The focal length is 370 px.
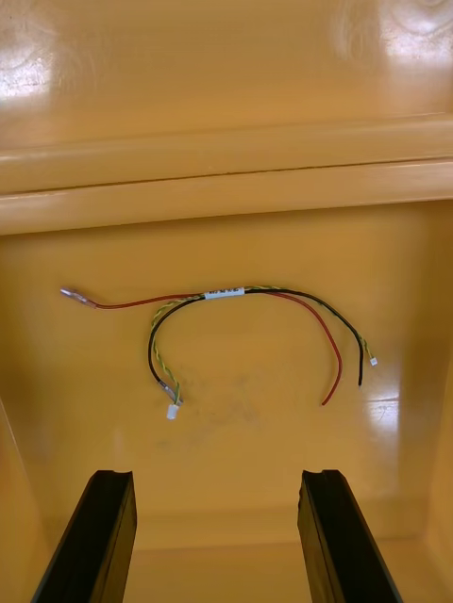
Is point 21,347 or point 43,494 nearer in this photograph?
point 21,347

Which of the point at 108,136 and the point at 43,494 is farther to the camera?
the point at 43,494

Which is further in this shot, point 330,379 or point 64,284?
point 330,379

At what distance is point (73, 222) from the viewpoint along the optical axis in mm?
145

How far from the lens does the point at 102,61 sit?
0.181 m

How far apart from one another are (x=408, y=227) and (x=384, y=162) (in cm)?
8.5

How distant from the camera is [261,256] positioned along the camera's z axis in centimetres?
21.6

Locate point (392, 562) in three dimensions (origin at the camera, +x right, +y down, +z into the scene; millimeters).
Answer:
(134, 201, 283)

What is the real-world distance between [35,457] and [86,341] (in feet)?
0.346

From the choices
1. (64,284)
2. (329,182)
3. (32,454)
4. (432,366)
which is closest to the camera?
(329,182)

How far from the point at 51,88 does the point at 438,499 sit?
36.8 centimetres

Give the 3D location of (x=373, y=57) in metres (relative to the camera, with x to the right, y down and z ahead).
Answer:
(0.077, -0.121, 0.182)

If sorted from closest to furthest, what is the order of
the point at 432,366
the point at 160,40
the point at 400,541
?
the point at 160,40
the point at 432,366
the point at 400,541

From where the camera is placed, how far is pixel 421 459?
0.271 meters

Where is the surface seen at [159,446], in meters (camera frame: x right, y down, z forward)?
(-0.041, 0.103, 0.263)

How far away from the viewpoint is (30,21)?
17.5 cm

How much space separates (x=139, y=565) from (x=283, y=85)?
35.0 centimetres

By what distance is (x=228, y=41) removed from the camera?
179 mm

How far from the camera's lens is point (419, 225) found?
0.211m

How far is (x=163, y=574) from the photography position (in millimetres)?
288

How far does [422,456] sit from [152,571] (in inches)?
8.86

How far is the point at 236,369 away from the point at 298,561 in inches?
6.88

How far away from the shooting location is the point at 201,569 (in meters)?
0.289
